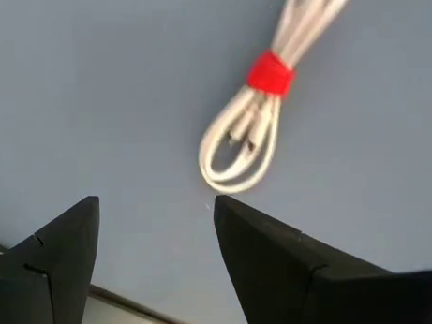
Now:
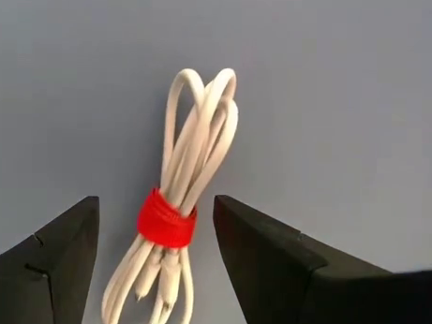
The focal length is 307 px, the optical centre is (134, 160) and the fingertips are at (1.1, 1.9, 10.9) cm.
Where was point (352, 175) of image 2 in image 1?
out of view
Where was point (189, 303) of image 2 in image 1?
[269, 153]
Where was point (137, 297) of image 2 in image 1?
[229, 139]
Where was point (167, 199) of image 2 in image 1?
[278, 53]
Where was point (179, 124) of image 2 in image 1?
out of view
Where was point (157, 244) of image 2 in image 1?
[259, 91]
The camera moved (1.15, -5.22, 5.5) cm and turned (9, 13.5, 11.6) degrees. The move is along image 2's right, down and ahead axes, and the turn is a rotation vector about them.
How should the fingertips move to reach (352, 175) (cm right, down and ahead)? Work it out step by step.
Same point in image 1: out of view, so can't triangulate
Depth ~ 12.8 cm
Right of the camera = (x - centre x) * depth / focal length = (352 - 134) * 12.8 / 307 = 9.1 cm
Down from the camera = (y - centre y) * depth / focal length = (175 - 160) * 12.8 / 307 = 0.6 cm
From the fingertips = (right, down, depth) - fingertips = (9.1, 0.6, 12.8) - (1.1, 1.9, 10.9) = (8.0, -1.3, 1.9) cm
If I closed now, would that point be between the fingertips? no
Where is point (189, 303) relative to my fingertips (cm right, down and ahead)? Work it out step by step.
Same point in image 1: (269, 153)
Lens distortion: small
With the camera's turn undone = (269, 153) rotated by (-9, -13.5, -11.6) degrees = (191, 182)
Parallax in y = 182 - 303 = -121 px
Pixels from centre = 182 - 160 = 22 px
Depth = (focal length * move down - pixels from centre * move ahead) / parallax = (307 * (-5.22) - 22 * 5.5) / (-121) = (-1602.54 - 121) / (-121) = -1723.54 / (-121) = 14.2 cm
Right of the camera = (x - centre x) * depth / focal length = (189 - 134) * 14.2 / 307 = 2.5 cm
Down from the camera = (y - centre y) * depth / focal length = (303 - 160) * 14.2 / 307 = 6.6 cm
From the fingertips = (right, down, depth) - fingertips = (2.5, 6.6, 14.2) - (1.1, 1.9, 10.9) = (1.4, 4.7, 3.3) cm
If I closed now, would that point be between the fingertips? no
